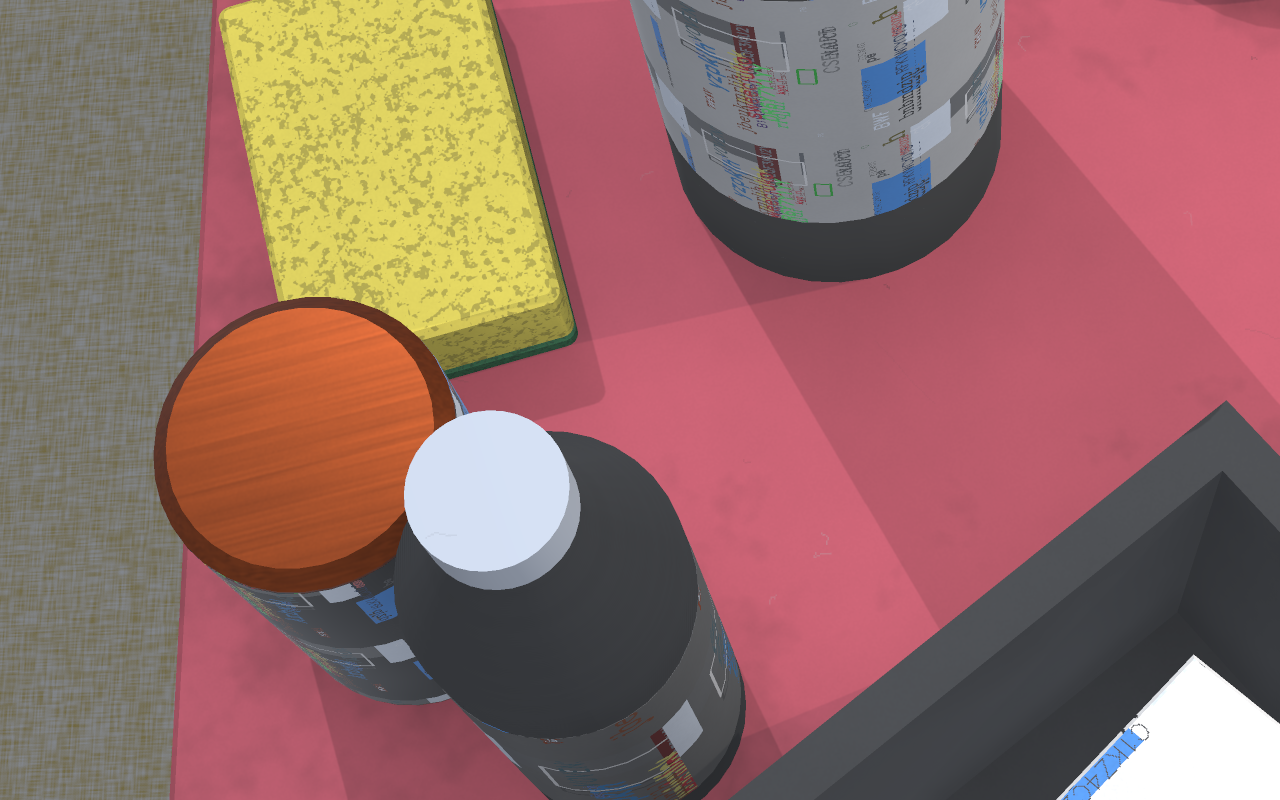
### what depth is the bottle at pixel (566, 612) at
Answer in centimeters.
46 cm

### Tell me how far into the scene the can at pixel (308, 476) sits, measured from the camera. Answer in centimeters.
51 cm

### Estimate depth: the sponge at pixel (399, 170). Answer in centimeters.
63 cm

### At what distance from the camera does point (634, 67) appear (centimeters)?
67 cm

### What's the depth of point (386, 202) in this frame (centimeters)?
63 cm

